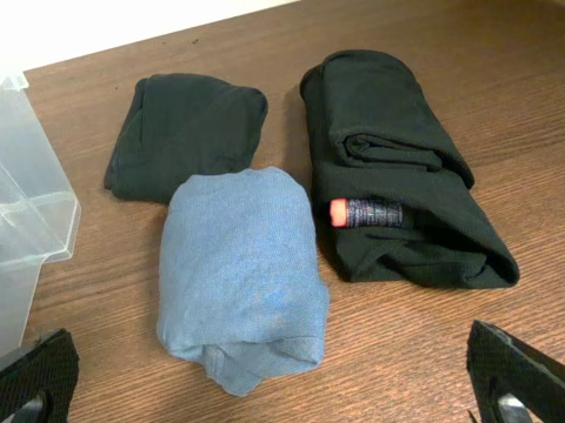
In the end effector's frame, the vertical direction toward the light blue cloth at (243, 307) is down.
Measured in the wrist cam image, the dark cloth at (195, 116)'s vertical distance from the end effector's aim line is 1.3 centimeters up.
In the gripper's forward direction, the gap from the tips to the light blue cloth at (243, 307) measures 7.5 centimeters.
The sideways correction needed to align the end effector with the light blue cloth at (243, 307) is 0.7 centimeters left.
